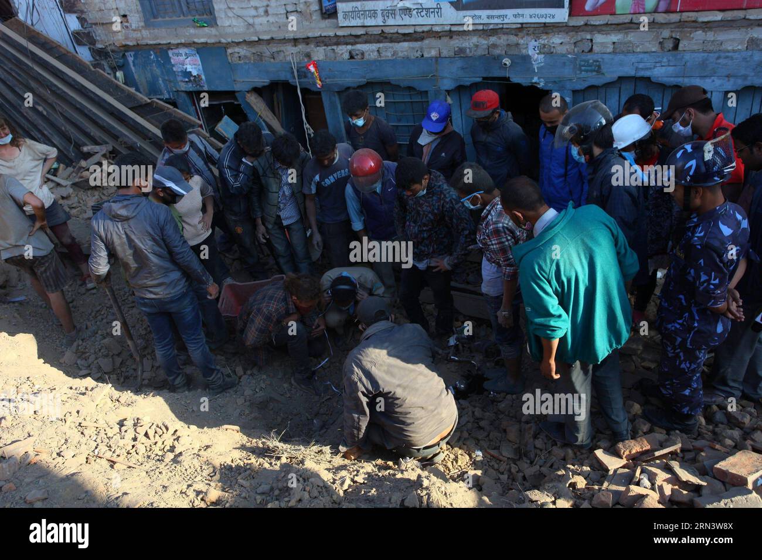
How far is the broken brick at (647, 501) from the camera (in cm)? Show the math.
Edge pixels: (634, 506), (664, 506)
True size ≈ 17.5 cm
Size in the image = 664 - 634 = 30 px
Focal length ≈ 500 px
Depth = focal length * true size / size in the image = 500 * 17.5 / 30 = 291.7 cm
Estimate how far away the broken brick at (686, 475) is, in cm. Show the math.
Edge pixels: (666, 462), (706, 484)
True size ≈ 28.5 cm
Size in the image = sqrt((706 - 666)^2 + (484 - 462)^2) = 46 px
Depth = focal length * true size / size in the image = 500 * 28.5 / 46 = 309.8 cm
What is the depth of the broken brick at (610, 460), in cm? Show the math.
Edge pixels: (593, 451), (624, 466)
True size ≈ 23.6 cm
Size in the image = sqrt((624 - 593)^2 + (466 - 451)^2) = 34 px
Depth = focal length * true size / size in the image = 500 * 23.6 / 34 = 347.1 cm
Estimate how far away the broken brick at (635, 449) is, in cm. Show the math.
Edge pixels: (616, 453), (650, 444)
True size ≈ 24.3 cm
Size in the image = sqrt((650 - 616)^2 + (453 - 444)^2) = 35 px
Depth = focal length * true size / size in the image = 500 * 24.3 / 35 = 347.1 cm
